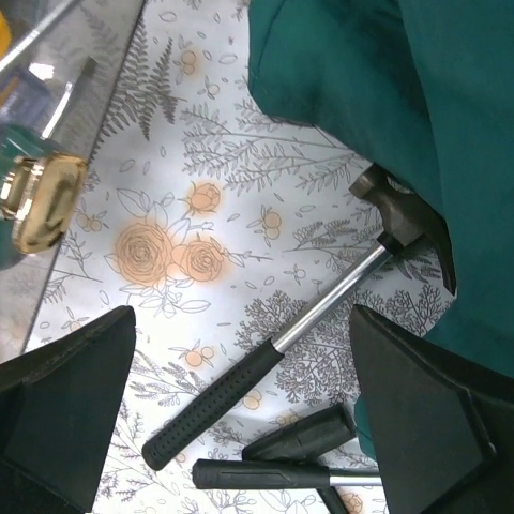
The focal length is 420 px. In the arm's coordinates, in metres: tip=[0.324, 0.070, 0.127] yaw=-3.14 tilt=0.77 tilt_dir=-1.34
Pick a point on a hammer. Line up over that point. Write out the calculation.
Hammer: pixel (410, 222)
Where the gripper would land: (283, 270)
Error right in the image ≈ 0.070 m
Error up in the image ≈ 0.031 m
Image right, in the arm's axes = (cos(yaw), sin(yaw)) = (cos(-3.14), sin(-3.14)) = (-1.000, -0.002)
Image up, in the arm's axes = (-sin(yaw), cos(yaw)) = (0.002, -1.000)
Move = error right · image right + error up · image up = 0.070 · (-1.000, -0.002) + 0.031 · (0.002, -1.000) = (-0.070, -0.031) m
Target = tip + move = (0.324, 0.070) + (-0.070, -0.031) = (0.254, 0.039) m
Length of the move = √((-0.070)² + (-0.031)²) = 0.077 m
Lined up already (within 0.02 m)? 0.077 ≥ 0.02, so no
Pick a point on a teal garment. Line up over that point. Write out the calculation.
Teal garment: pixel (401, 90)
Where the gripper would land: (283, 270)
Error right in the image ≈ 0.057 m
Error up in the image ≈ 0.088 m
Image right, in the arm's axes = (cos(yaw), sin(yaw)) = (cos(-3.14), sin(-3.14)) = (-1.000, -0.002)
Image up, in the arm's axes = (-sin(yaw), cos(yaw)) = (0.002, -1.000)
Move = error right · image right + error up · image up = 0.057 · (-1.000, -0.002) + 0.088 · (0.002, -1.000) = (-0.057, -0.088) m
Target = tip + move = (0.324, 0.070) + (-0.057, -0.088) = (0.267, -0.018) m
Length of the move = √((-0.057)² + (-0.088)²) = 0.105 m
Lined up already (within 0.02 m)? 0.105 ≥ 0.02, so no
